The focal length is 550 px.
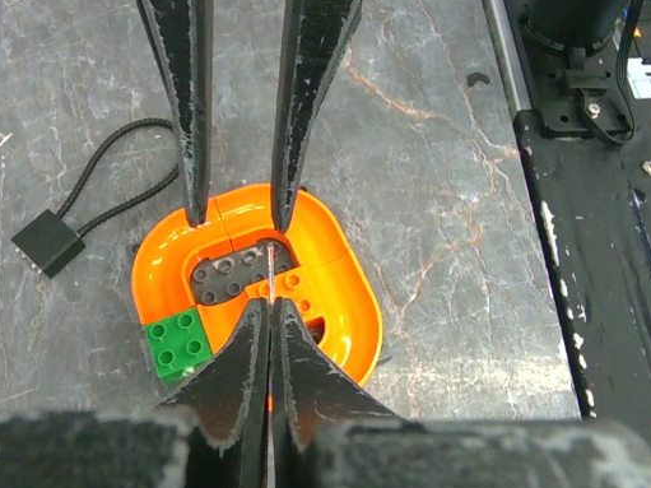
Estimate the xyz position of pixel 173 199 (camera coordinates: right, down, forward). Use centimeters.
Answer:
(-10.4, -3.0, 36.9)

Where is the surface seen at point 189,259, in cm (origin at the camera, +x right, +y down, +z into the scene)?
(-8.1, 0.9, 32.0)

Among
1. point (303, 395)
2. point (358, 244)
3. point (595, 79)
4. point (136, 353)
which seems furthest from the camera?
point (595, 79)

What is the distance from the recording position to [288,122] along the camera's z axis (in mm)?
133

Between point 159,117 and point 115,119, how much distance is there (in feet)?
0.11

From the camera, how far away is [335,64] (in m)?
0.13

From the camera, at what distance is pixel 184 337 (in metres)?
0.30

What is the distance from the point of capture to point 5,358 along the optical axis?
0.32 metres

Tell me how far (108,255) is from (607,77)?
375mm

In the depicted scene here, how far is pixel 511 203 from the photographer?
1.244 feet

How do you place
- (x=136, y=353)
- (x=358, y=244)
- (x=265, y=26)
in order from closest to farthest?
1. (x=136, y=353)
2. (x=358, y=244)
3. (x=265, y=26)

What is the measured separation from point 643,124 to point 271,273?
0.29m

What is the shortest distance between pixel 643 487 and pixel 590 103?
16.68 inches

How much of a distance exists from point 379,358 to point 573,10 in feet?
0.90

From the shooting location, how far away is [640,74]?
43.3 centimetres

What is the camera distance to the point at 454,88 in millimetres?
422

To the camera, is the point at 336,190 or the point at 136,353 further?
the point at 336,190

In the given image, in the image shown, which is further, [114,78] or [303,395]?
[114,78]

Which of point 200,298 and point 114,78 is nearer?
point 200,298

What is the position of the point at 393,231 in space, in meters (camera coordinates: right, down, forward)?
(0.043, -0.008, 0.366)

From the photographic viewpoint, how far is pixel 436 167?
389 mm

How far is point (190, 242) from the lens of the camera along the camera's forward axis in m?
0.33

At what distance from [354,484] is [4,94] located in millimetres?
466
